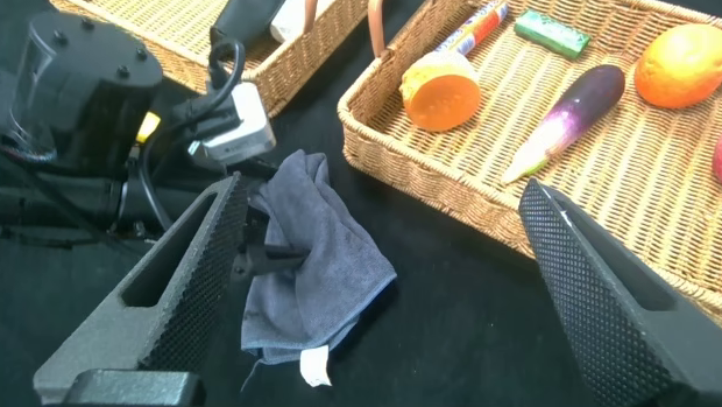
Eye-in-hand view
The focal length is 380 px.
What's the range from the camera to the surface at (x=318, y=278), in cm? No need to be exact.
The camera is 32 cm from the surface at (x=318, y=278).
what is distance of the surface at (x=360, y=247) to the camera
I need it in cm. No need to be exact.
It's roughly 34 cm from the lens.
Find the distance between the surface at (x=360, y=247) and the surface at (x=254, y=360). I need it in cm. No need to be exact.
Roughly 13 cm in a straight line.
